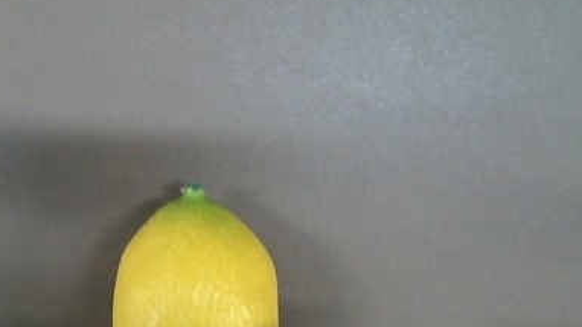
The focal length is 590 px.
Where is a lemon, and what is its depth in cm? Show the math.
Location: (195, 301)
Edges: (113, 317), (278, 317)
Apparent span = 278 - 113 = 165 px
Real span: about 5.5 cm
Depth = focal length * real span / apparent span = 590 * 5.5 / 165 = 19.7 cm
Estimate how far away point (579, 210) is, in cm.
23.5
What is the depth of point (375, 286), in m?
0.239
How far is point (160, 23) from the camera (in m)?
0.229
